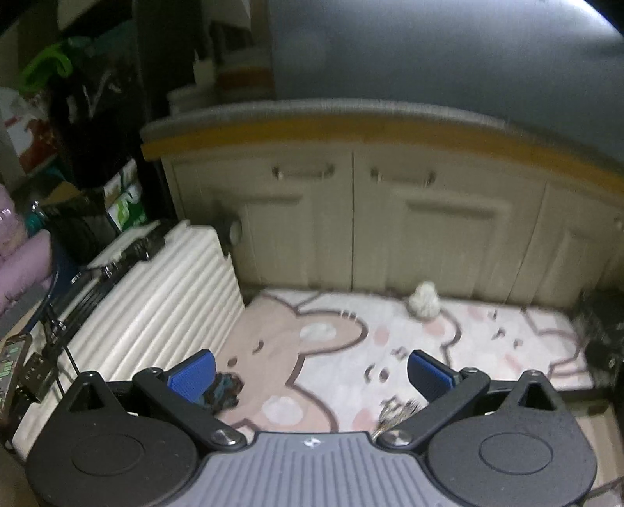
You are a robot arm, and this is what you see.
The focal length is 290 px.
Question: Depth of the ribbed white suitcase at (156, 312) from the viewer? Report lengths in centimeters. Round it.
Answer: 38

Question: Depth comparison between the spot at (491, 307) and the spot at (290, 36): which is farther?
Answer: spot at (491, 307)

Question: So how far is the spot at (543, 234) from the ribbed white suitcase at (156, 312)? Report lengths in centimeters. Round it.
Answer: 70

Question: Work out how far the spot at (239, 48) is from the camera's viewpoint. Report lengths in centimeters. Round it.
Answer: 41

